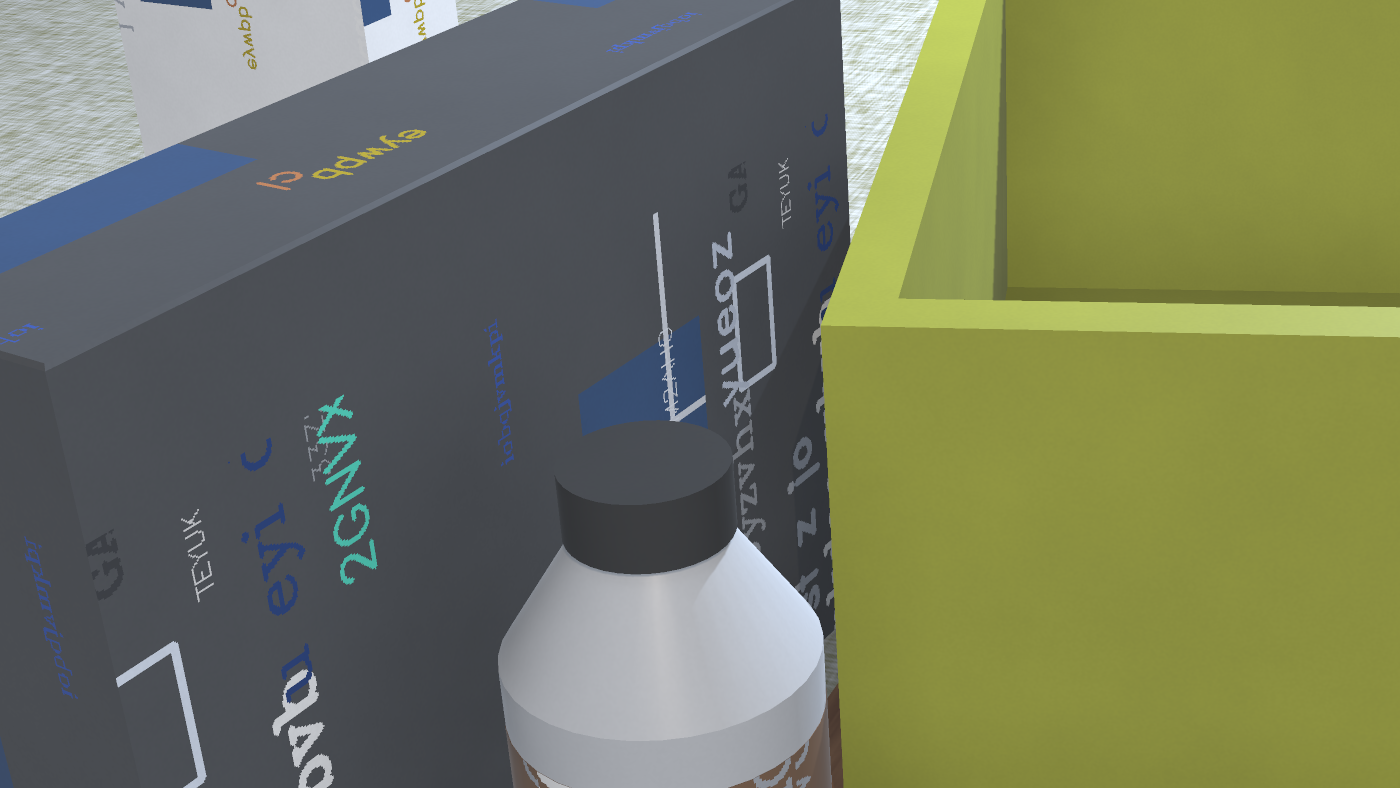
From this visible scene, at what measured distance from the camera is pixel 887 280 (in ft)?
1.345

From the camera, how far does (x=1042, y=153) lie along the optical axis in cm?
66.9

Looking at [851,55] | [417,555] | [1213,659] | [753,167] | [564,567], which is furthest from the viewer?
[851,55]

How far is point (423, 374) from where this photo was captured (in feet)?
1.213

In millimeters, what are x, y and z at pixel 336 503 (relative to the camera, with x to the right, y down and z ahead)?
(-62, 19, 358)

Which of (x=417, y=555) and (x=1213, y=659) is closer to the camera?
(x=417, y=555)

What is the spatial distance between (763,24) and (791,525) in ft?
0.394

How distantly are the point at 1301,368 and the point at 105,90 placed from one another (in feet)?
2.381

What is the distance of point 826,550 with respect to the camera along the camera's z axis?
1.664ft

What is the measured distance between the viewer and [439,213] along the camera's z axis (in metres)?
0.365

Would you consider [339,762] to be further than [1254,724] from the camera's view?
No

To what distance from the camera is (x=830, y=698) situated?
493mm

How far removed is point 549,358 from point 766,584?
7.0 cm

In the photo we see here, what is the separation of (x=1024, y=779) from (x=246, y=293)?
195 millimetres

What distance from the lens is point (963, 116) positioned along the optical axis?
52.3 cm

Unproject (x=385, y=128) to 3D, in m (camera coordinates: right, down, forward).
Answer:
(-0.058, -0.049, 0.386)

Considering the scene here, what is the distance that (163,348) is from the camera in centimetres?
31.8
